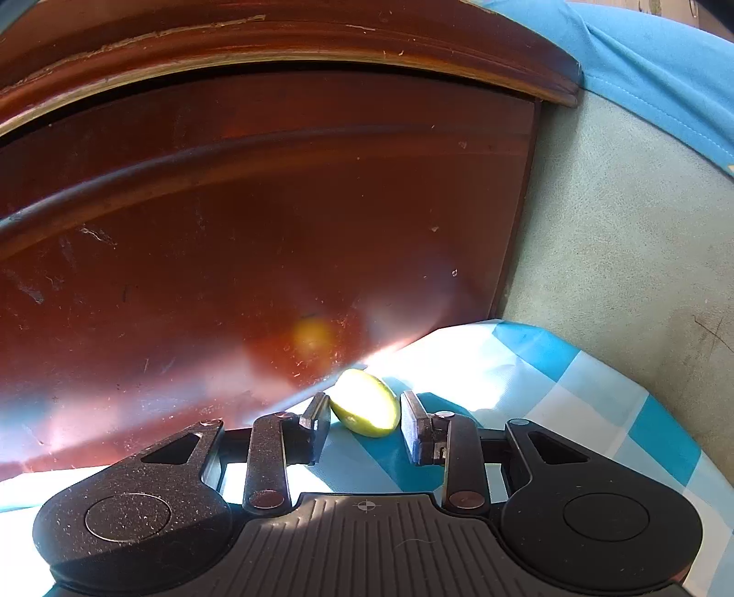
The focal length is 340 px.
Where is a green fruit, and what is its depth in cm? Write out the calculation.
Position in the image: (363, 402)
Edges: (336, 382), (395, 428)
Span in the image = √((395 − 336)² + (428 − 382)²) = 75 px
Real span ≈ 3.4 cm
Depth = focal length × real span ÷ span in the image = 340 × 3.4 ÷ 75 = 15.4 cm
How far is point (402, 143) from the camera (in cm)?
11.9
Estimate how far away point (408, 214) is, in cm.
14.4
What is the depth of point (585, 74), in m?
0.133
